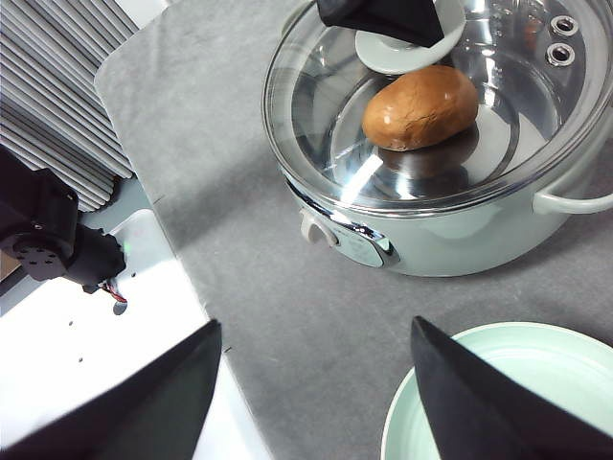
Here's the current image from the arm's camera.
From where this photo was taken, how far away is pixel (393, 302)? Round it. -> approx. 0.38 meters
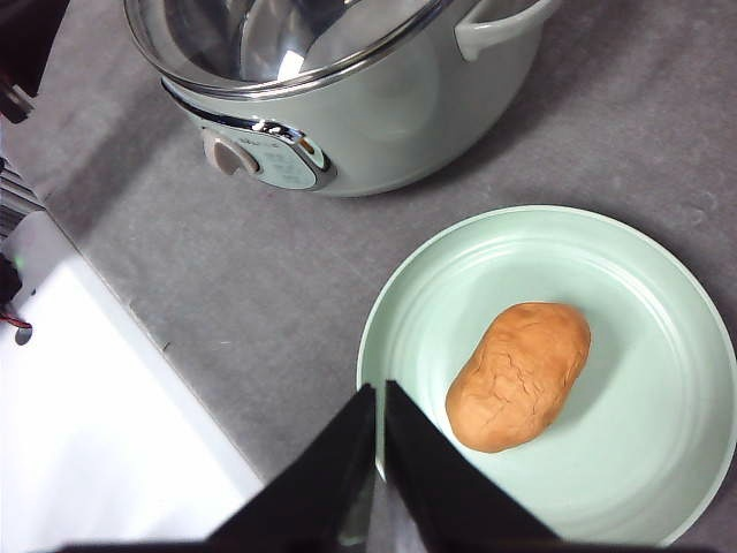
From where this photo was taken, how far away is pixel (691, 475)? Round it. -> approx. 0.26 meters
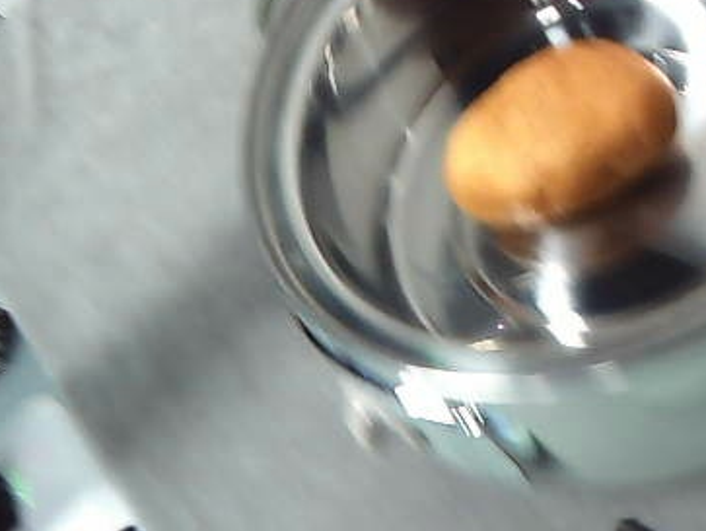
From where this photo was taken, how far away is pixel (605, 415)? Round it. -> approx. 0.26 meters
